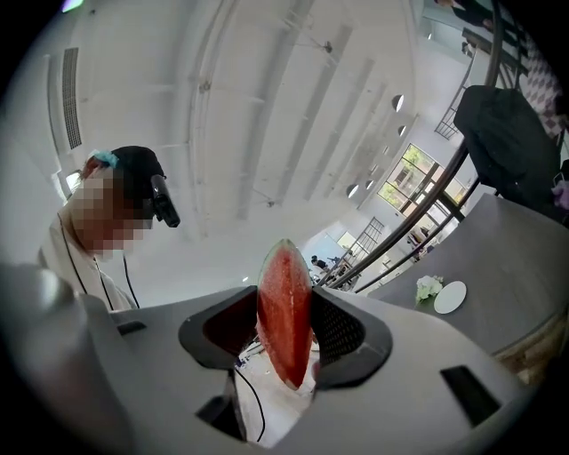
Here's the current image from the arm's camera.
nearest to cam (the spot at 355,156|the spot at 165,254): The spot at 165,254
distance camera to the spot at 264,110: 6 feet
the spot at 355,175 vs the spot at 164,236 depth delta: 13 feet
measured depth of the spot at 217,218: 9 feet
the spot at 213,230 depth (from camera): 10 feet
